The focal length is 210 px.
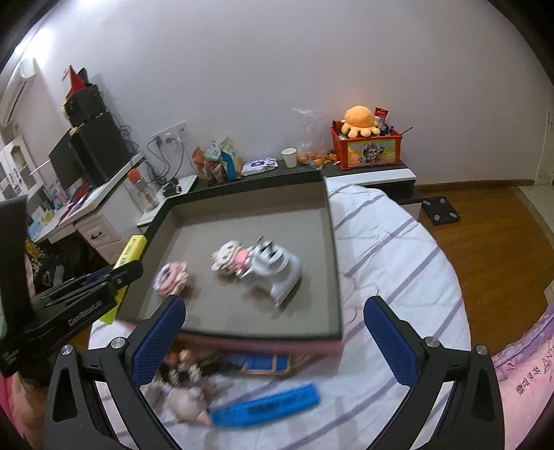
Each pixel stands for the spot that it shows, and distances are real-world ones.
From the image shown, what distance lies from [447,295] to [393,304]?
0.072 metres

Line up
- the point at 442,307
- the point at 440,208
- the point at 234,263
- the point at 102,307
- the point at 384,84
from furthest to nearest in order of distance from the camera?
the point at 440,208 → the point at 384,84 → the point at 234,263 → the point at 442,307 → the point at 102,307

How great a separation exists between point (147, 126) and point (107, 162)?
1.095 feet

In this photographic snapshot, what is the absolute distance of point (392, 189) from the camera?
888mm

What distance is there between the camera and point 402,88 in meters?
0.791

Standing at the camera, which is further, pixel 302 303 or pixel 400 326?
pixel 302 303

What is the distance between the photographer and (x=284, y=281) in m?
0.214

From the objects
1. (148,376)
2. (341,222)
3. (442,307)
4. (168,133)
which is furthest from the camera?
(168,133)

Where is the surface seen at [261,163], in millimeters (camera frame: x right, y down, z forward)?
(-65, -403, 1129)

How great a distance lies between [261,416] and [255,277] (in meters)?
0.147

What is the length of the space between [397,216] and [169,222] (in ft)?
1.259

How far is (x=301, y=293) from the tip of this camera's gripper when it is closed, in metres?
0.111

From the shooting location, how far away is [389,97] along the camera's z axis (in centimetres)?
84.8

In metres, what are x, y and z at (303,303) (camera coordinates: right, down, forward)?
(0.033, 0.072, 0.223)

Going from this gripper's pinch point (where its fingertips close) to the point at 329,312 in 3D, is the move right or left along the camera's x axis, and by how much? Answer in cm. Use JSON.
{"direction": "right", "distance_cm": 5.7}

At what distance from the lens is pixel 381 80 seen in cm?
78.8

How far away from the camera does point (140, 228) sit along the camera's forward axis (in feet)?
3.495

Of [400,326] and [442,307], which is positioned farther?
[442,307]

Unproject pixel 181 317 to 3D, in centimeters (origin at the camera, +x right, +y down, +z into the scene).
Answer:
(-4.9, 4.3, 10.2)

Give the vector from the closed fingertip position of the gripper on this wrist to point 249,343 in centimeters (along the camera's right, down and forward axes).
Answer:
(-2.2, 5.7, 4.1)

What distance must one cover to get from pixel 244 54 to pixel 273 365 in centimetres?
117.4

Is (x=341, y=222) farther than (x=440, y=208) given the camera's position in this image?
No

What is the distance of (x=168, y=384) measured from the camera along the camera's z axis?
16.2cm

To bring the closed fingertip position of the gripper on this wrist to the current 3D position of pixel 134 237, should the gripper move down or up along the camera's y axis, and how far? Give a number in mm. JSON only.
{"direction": "up", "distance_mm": 35}

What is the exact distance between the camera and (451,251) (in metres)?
0.913

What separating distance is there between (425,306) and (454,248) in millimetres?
1171

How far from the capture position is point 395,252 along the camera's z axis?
9.26 inches
